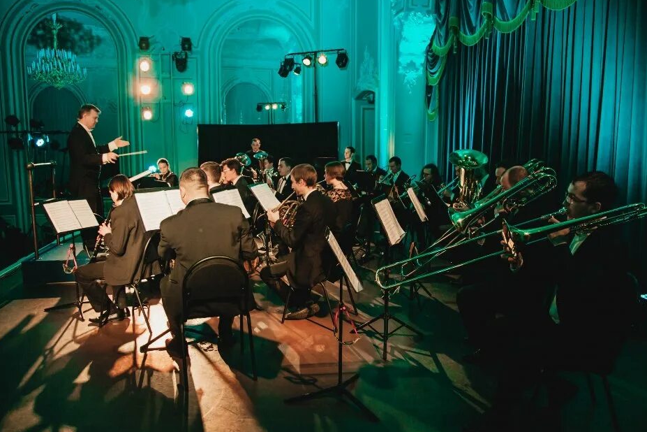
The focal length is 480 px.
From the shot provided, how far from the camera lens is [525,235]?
2561mm

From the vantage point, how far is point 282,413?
115 inches

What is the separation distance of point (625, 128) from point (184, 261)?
4031 millimetres

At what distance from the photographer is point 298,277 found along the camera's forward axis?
4060mm

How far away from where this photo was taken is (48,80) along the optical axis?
11.6 m

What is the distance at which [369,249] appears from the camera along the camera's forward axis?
7.08 m

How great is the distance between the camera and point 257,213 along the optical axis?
21.6ft

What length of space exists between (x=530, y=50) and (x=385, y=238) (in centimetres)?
363

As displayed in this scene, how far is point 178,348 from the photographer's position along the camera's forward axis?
12.5 ft

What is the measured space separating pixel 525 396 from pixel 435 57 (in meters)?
6.22

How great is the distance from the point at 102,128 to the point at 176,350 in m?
13.6

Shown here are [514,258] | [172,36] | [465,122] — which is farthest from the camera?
[172,36]

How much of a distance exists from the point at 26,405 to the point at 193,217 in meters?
1.55

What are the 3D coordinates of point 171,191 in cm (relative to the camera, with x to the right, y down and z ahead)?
(-131, -21, 416)

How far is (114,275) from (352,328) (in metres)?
2.05

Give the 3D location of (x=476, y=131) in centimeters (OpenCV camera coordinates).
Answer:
(227, -126, 711)

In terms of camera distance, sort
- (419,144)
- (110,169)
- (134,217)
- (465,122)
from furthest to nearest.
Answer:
(419,144)
(465,122)
(110,169)
(134,217)

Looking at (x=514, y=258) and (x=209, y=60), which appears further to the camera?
(x=209, y=60)

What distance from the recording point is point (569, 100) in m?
5.11

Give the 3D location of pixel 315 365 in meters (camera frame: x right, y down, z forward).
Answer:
(-0.06, 1.12, 3.59)

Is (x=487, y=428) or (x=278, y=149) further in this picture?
(x=278, y=149)

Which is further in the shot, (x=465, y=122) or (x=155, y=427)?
(x=465, y=122)

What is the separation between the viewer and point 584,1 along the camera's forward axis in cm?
489
